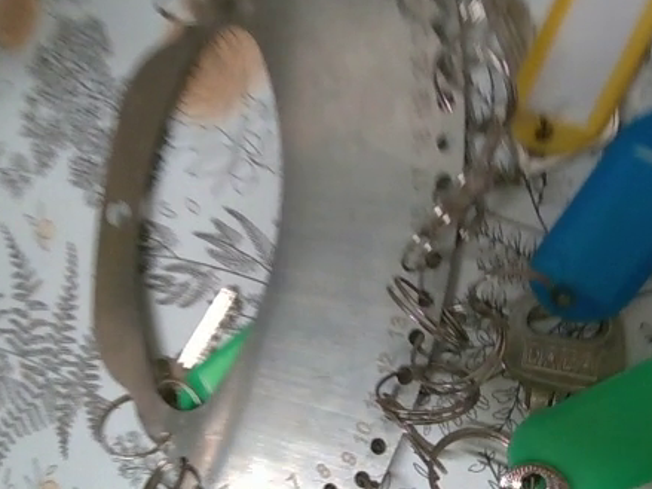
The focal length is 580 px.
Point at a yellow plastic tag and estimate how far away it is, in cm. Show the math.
Position in the image: (609, 8)
Edges: (544, 25), (637, 72)
Span in pixels = √((637 − 544)² + (72 − 25)²) = 104 px
Actual span ≈ 2.3 cm
Distance = focal length × actual span / span in pixels = 580 × 2.3 / 104 = 12.8 cm
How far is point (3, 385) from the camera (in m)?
0.231
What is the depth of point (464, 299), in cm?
13.9
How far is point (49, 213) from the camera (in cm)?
21.7
